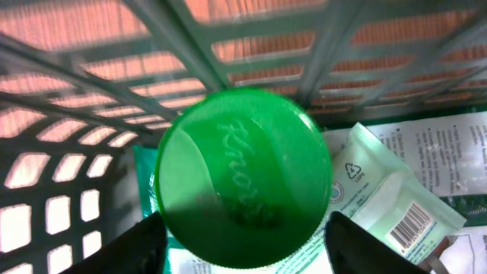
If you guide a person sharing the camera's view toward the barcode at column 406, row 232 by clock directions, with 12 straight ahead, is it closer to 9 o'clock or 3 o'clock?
3 o'clock
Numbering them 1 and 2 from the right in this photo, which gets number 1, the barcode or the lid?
The barcode
